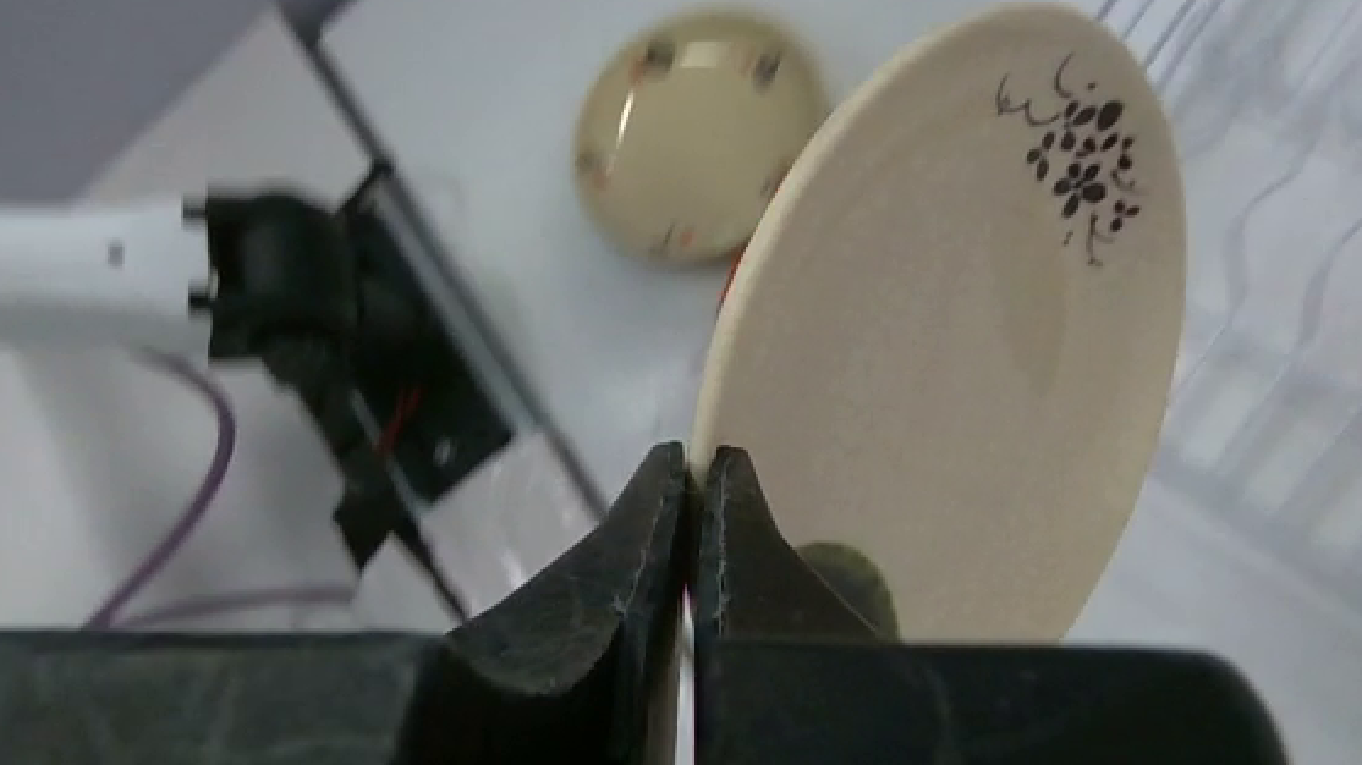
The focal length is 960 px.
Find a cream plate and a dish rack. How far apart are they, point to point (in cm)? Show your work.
Cream plate: pixel (947, 340), depth ≈ 18.4 cm
Dish rack: pixel (1306, 10), depth ≈ 45.1 cm
Gap across the image ≈ 28.0 cm
Depth gap = 45.1 - 18.4 = 26.7 cm
Distance = sqrt(gap across the image^2 + depth gap^2) = sqrt(28.0^2 + 26.7^2) = 38.7 cm
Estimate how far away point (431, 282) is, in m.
0.589
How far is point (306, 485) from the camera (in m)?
0.591
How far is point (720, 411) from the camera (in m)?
0.149
